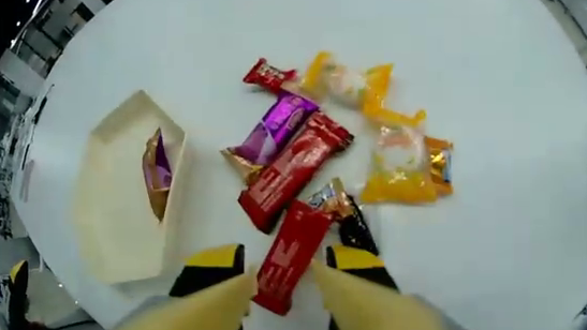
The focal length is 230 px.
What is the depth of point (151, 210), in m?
0.180
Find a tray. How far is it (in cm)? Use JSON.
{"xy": [126, 246], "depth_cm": 17.3}
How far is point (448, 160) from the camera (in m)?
0.127
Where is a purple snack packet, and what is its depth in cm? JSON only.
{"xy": [293, 108], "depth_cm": 16.7}
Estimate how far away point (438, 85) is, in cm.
15.9
